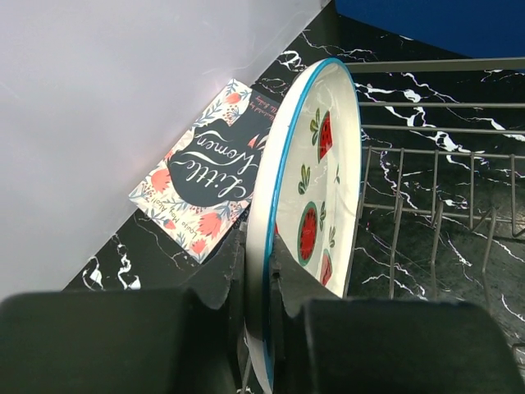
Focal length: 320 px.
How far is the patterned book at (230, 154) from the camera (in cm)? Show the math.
Real span: about 19.5 cm
Edge pixels: (164, 229), (276, 103)
Apparent span = sqrt((276 - 164)^2 + (229 - 103)^2) = 169 px
Distance from the camera = focal length * real span / apparent span = 320 * 19.5 / 169 = 36.9 cm
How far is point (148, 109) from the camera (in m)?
0.34
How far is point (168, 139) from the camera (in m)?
0.39
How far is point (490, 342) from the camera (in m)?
0.03
